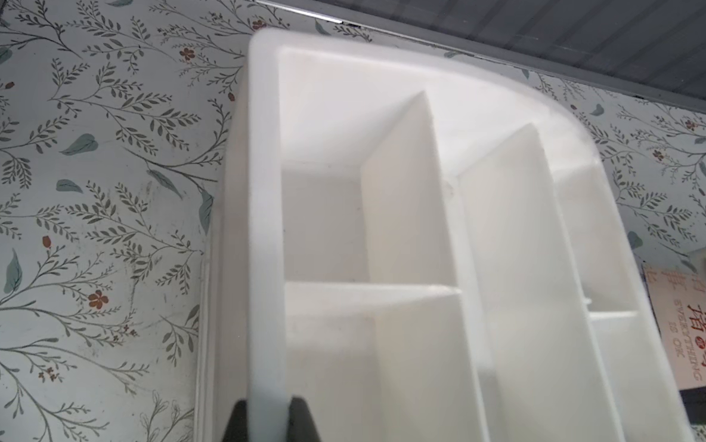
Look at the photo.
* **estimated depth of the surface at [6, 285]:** 0.272 meters
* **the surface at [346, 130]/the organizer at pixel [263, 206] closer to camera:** the organizer at pixel [263, 206]
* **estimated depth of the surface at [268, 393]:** 0.090 meters
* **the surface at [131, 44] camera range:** 0.371 meters
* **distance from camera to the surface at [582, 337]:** 0.177 meters
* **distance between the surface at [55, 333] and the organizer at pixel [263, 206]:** 0.285 meters
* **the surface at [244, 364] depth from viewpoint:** 0.094 meters
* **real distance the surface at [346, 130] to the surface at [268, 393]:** 0.118 meters
